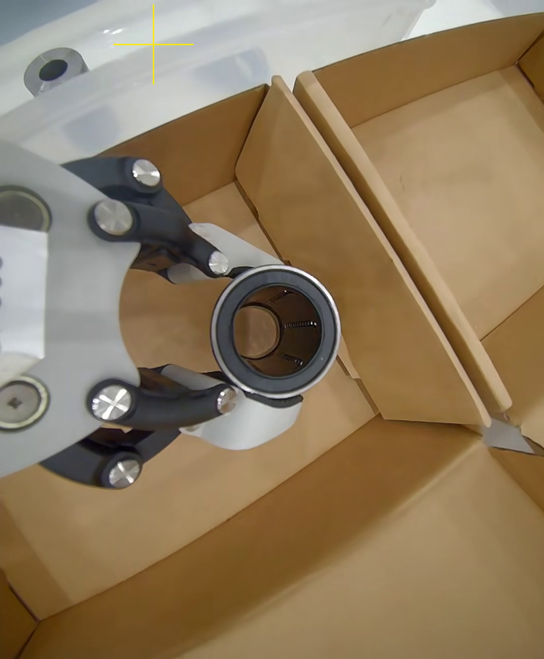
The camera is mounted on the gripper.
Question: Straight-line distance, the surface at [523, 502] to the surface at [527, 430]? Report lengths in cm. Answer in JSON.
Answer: {"result_cm": 3.6}

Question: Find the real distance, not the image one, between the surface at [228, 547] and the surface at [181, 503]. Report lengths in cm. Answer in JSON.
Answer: {"result_cm": 4.5}

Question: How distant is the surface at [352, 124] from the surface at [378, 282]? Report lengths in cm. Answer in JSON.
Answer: {"result_cm": 14.9}

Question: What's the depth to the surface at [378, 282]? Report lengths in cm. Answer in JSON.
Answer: {"result_cm": 12.2}

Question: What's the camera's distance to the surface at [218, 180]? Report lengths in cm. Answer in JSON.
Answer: {"result_cm": 17.0}

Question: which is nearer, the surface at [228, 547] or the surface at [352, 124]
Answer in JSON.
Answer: {"result": "surface at [228, 547]"}

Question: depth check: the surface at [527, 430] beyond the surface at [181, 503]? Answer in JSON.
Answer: {"result": false}

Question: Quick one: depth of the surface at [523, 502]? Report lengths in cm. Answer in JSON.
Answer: {"result_cm": 9.2}

